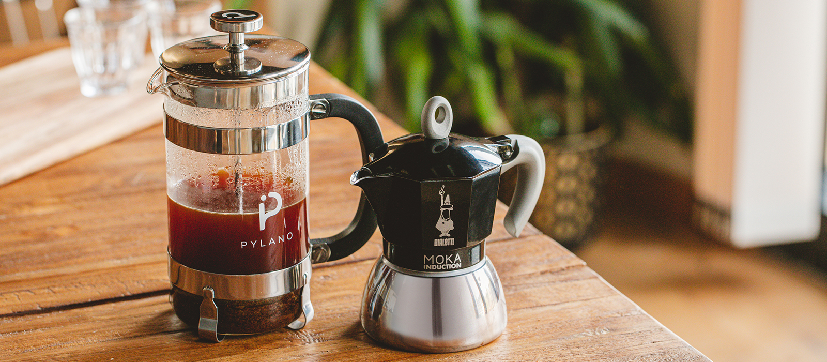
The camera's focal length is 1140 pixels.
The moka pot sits 749mm from the camera.
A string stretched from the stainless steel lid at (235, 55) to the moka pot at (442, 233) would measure 176mm.
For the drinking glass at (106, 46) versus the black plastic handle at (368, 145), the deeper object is the drinking glass.
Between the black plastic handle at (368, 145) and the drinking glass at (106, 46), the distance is 624mm.
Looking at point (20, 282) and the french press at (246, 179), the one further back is point (20, 282).
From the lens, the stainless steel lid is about 718mm away.
